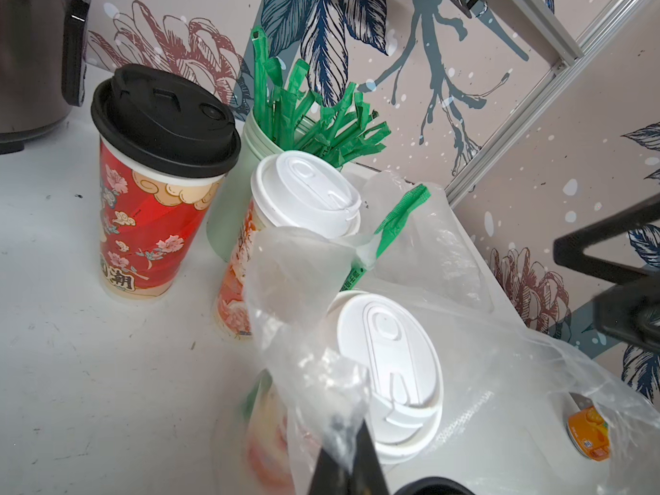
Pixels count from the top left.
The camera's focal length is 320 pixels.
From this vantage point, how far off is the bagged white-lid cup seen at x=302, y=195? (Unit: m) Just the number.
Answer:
0.224
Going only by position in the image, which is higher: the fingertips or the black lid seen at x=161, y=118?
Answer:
the black lid seen at x=161, y=118
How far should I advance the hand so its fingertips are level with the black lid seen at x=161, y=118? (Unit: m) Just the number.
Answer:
0.140
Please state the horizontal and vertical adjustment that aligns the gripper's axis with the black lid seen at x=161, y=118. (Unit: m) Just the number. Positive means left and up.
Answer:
(0.108, 0.064)
